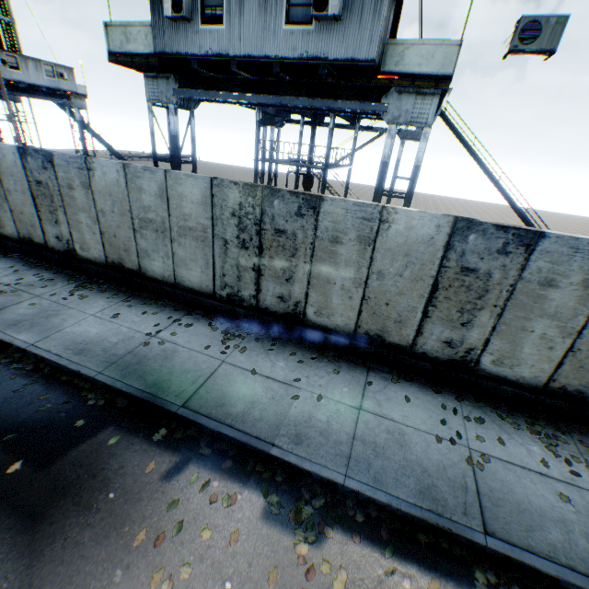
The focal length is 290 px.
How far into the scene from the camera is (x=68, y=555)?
11.2 feet

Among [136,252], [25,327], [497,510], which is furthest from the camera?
[136,252]

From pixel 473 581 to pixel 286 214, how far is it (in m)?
6.17

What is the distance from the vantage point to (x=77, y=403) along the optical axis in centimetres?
522

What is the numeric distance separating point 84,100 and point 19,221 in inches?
1105

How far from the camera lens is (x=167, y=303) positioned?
808 cm

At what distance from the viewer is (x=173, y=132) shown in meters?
11.6

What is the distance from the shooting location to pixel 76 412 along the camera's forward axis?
5059 mm

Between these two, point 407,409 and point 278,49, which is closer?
point 407,409

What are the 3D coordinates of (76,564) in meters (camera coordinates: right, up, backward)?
(-2.47, -3.06, -3.34)

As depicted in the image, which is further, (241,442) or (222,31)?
(222,31)

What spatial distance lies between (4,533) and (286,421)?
12.3 feet

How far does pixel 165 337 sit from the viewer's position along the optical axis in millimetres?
6812

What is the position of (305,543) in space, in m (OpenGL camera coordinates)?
(0.13, -3.16, -3.74)

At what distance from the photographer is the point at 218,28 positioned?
328 inches

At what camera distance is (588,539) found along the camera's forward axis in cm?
393

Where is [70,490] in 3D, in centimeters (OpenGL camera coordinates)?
(-304, -266, -400)

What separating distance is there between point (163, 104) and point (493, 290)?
12712mm

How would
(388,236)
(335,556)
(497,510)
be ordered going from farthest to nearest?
(388,236)
(497,510)
(335,556)

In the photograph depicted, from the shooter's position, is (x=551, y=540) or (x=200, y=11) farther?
(x=200, y=11)

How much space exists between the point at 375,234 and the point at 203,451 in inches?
189

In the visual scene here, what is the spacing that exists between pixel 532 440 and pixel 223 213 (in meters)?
7.48

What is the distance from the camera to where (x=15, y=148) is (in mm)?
8062
